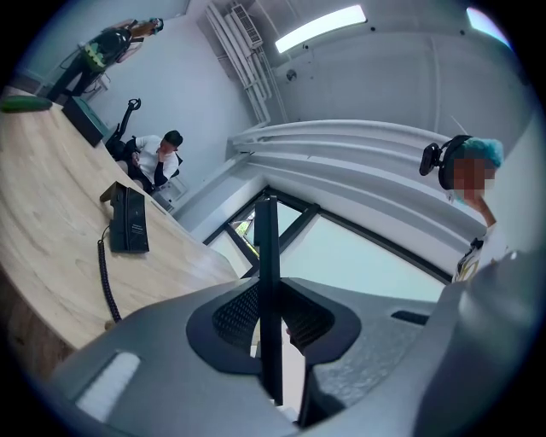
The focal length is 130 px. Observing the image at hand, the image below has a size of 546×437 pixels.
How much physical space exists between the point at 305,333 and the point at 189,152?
2.717 meters

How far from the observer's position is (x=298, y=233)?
4.214 feet

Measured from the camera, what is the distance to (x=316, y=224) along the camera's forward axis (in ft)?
4.340

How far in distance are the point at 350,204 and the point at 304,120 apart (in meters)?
2.098

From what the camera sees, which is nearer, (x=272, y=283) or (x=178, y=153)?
(x=272, y=283)

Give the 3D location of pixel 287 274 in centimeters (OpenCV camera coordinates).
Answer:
(13.8, 53.6, 112.0)

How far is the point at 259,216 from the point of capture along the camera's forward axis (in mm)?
116

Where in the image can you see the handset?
[130, 220]

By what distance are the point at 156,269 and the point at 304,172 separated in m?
1.504

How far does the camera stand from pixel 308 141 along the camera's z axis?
1.146 m

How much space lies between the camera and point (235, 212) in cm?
181.4

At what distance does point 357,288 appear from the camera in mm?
845

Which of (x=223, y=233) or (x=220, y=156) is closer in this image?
(x=223, y=233)

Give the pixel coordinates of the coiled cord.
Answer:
(106, 276)

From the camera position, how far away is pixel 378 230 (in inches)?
37.04

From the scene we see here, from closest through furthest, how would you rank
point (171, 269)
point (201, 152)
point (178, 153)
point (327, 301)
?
point (327, 301), point (171, 269), point (178, 153), point (201, 152)

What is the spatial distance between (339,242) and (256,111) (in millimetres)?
2662

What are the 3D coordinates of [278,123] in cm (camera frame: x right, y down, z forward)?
(13.3, -187.9, 228.5)

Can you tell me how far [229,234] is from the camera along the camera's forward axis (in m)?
1.662
